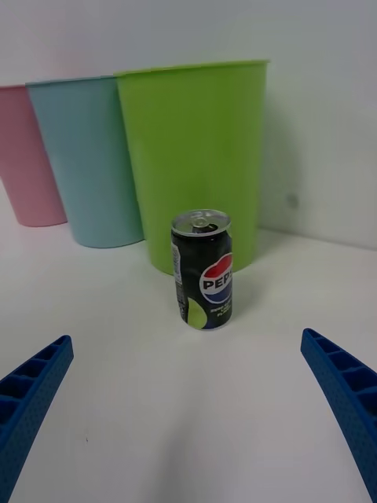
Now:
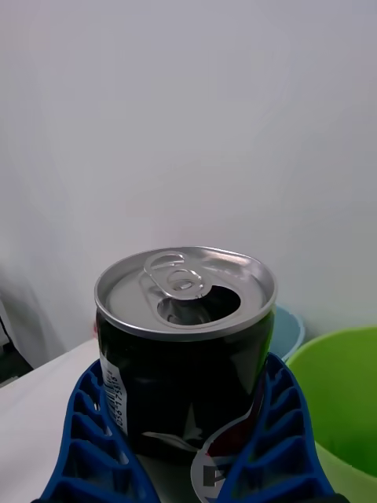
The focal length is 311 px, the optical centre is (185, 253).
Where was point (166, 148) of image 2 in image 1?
out of view
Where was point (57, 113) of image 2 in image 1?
out of view
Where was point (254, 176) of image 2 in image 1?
out of view
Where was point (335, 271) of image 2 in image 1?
[177, 32]
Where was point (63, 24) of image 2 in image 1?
out of view
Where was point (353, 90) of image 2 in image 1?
out of view
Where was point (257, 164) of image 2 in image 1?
out of view
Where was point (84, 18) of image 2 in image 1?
out of view
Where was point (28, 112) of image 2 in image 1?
out of view
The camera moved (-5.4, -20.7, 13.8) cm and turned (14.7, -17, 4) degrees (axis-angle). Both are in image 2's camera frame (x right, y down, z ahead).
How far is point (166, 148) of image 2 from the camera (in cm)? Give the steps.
Match in image 1: out of view, so can't triangulate
Depth ~ 44.6 cm
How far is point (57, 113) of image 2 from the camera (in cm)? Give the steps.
Match in image 1: out of view, so can't triangulate
Depth ~ 62.8 cm
